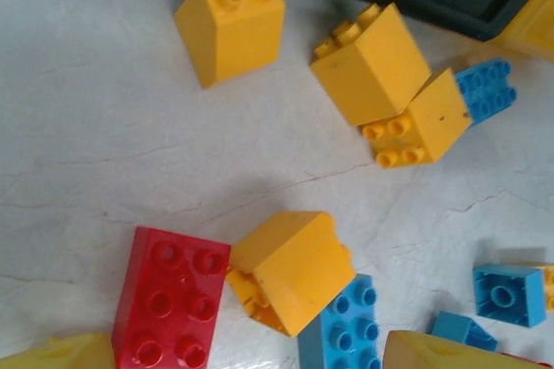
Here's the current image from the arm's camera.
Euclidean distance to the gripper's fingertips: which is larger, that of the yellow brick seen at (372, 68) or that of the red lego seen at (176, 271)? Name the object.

yellow brick

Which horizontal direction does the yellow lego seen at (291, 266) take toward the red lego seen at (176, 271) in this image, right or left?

left

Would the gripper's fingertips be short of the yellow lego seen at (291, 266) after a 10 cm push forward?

No.

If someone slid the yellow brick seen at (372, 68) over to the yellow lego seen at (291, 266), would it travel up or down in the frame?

down

